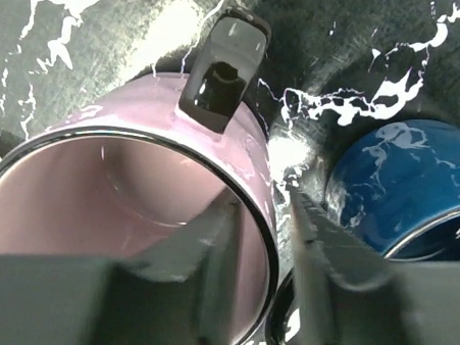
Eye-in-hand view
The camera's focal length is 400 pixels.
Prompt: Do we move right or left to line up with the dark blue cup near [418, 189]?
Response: right

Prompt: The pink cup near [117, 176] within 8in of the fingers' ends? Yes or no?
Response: yes

